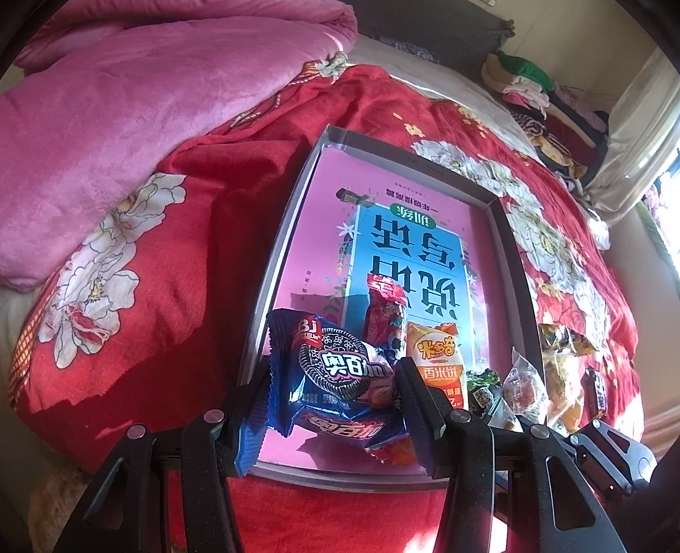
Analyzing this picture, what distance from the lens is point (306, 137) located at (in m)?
0.267

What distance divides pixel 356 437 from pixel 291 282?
0.116 meters

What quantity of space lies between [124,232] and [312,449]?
8.66 inches

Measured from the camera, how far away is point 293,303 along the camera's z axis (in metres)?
0.181

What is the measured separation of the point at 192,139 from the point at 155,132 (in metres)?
0.040

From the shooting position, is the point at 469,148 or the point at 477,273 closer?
the point at 477,273

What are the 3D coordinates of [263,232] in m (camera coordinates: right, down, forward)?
(-0.059, -0.034, 0.207)

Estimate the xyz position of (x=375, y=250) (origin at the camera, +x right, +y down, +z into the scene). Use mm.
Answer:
(29, -21, 224)

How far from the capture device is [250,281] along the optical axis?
184 millimetres

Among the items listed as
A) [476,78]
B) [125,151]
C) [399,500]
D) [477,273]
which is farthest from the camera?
[476,78]

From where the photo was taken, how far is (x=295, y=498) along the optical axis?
117 mm

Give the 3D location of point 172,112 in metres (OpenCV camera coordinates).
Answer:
(-0.150, -0.150, 0.184)

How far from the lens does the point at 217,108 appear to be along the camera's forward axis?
235 millimetres

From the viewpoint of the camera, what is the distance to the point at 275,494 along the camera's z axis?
4.55 inches

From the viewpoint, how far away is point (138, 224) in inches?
7.29

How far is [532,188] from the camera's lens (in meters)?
0.455

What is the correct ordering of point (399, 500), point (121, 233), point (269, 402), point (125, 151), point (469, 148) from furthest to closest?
point (469, 148)
point (121, 233)
point (125, 151)
point (399, 500)
point (269, 402)

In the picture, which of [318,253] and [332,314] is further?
[318,253]

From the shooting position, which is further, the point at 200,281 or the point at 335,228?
the point at 335,228

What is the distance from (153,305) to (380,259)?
175mm

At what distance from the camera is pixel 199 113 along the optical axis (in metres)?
0.213

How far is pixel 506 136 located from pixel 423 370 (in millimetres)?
884

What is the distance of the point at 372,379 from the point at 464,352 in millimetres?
130
